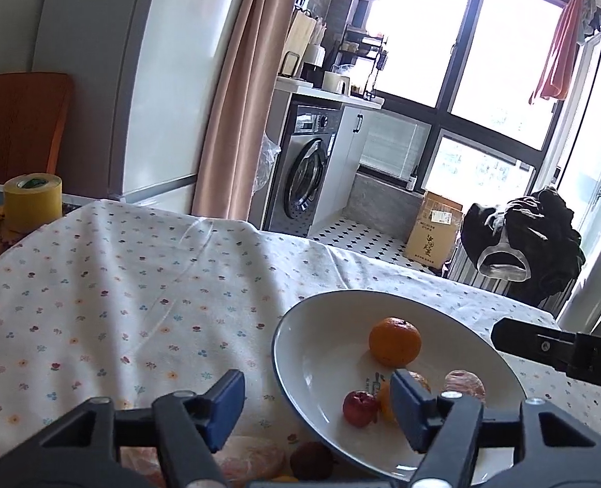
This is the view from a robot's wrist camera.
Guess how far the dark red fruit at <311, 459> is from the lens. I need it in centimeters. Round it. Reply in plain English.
In this image, the depth of the dark red fruit at <311, 459> is roughly 19cm.
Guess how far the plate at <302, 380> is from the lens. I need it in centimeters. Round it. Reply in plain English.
In this image, the depth of the plate at <302, 380> is roughly 26cm.
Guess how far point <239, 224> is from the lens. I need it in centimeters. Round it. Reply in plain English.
In this image, the depth of point <239, 224> is roughly 51cm.
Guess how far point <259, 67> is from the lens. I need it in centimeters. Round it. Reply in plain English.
In this image, the depth of point <259, 67> is roughly 115cm.
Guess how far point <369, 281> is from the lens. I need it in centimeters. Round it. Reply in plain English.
In this image, the depth of point <369, 281> is roughly 46cm.
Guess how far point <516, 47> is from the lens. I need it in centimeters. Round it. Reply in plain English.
In this image, the depth of point <516, 47> is roughly 215cm.
